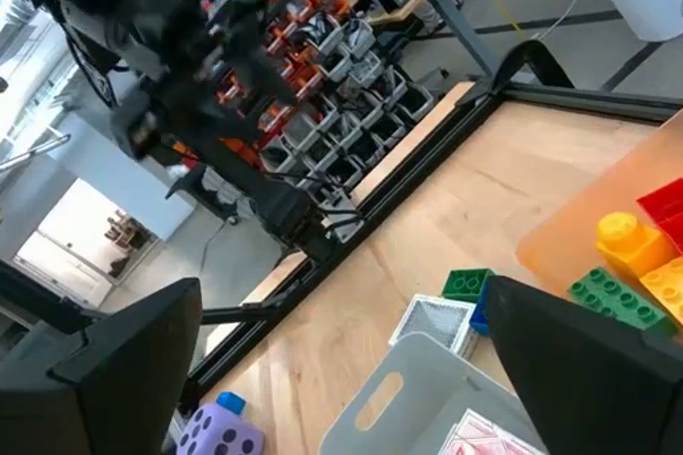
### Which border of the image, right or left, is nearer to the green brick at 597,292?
right

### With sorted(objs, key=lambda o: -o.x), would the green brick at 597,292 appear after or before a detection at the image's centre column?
before

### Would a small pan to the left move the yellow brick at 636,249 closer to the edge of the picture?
yes

